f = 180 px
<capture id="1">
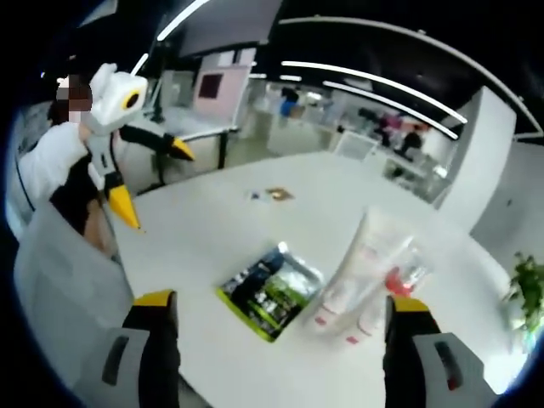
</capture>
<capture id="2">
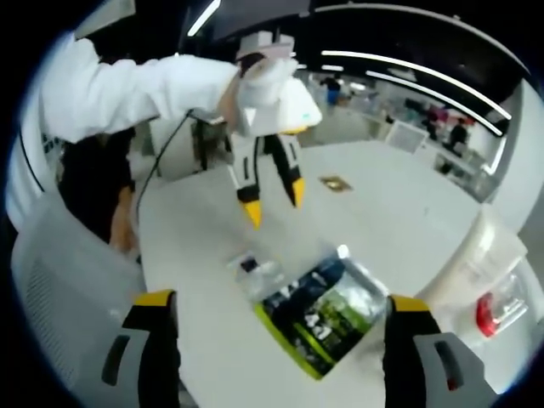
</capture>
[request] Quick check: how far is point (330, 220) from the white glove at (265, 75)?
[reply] Roughly 27cm.
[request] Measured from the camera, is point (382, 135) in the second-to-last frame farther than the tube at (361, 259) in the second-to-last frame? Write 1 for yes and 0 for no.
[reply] 1
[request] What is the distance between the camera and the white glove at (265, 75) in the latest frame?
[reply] Close to 11cm.
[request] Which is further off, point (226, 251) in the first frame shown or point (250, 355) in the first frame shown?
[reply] Point (226, 251) in the first frame shown is deeper.
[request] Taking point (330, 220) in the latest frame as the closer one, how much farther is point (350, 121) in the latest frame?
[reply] Just about 197cm.
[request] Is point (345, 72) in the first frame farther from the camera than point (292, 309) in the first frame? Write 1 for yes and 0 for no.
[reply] 1
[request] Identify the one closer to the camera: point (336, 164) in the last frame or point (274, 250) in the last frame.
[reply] I'd say point (274, 250) in the last frame.
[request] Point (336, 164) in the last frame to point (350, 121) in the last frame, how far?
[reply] My estimate is 228cm.
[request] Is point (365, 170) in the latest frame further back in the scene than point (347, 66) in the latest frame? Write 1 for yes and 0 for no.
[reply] 0
